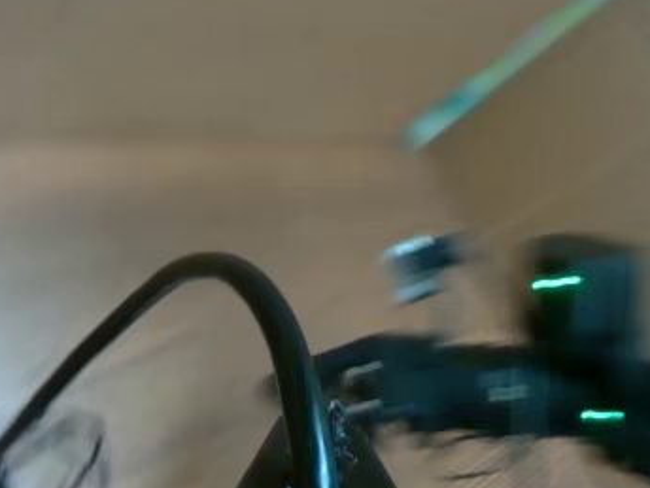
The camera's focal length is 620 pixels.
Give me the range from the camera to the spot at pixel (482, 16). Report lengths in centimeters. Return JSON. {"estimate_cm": 84.1}
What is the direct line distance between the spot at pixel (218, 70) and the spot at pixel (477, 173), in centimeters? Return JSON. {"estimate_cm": 55.7}
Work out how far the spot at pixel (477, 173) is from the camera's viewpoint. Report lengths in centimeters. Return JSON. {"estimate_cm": 109.4}
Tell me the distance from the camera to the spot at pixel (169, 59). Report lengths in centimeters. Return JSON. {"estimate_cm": 65.4}
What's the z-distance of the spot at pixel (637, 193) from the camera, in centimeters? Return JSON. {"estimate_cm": 90.7}
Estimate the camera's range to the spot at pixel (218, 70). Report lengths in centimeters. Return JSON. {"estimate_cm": 70.9}
